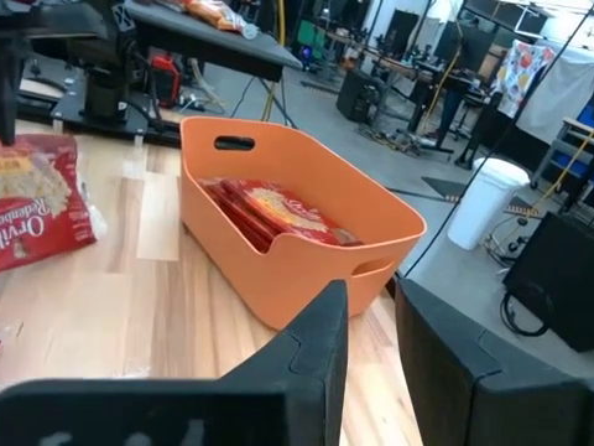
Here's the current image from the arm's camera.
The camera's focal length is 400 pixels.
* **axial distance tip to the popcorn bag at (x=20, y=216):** 8.8 inches.
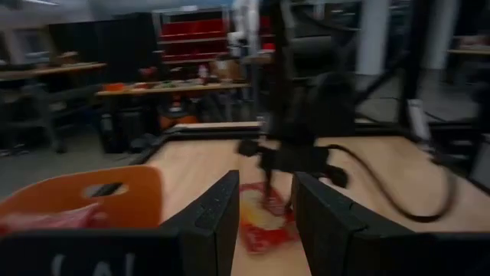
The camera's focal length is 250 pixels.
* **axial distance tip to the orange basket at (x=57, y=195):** 7.9 inches.
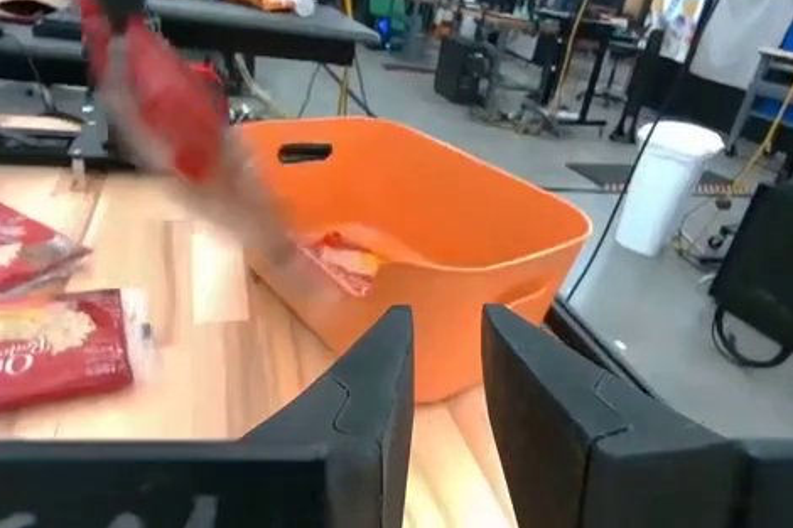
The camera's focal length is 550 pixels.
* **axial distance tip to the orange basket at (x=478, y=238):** 14.0 inches.
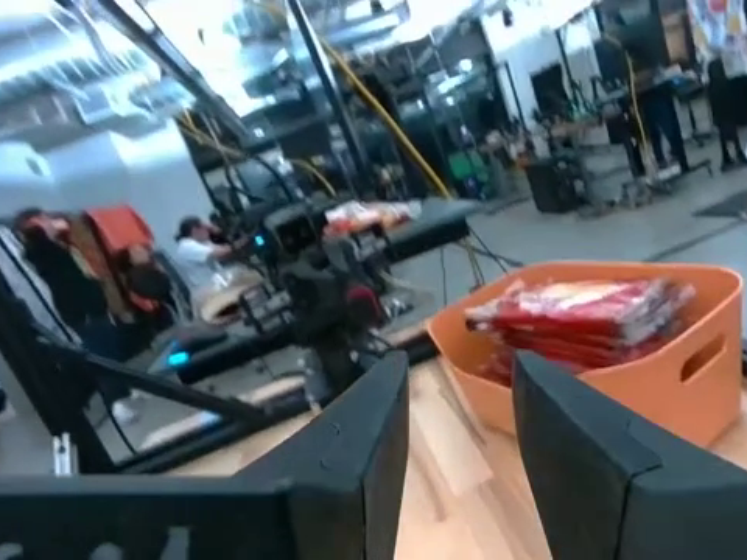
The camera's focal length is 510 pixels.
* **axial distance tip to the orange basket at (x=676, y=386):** 8.2 inches.
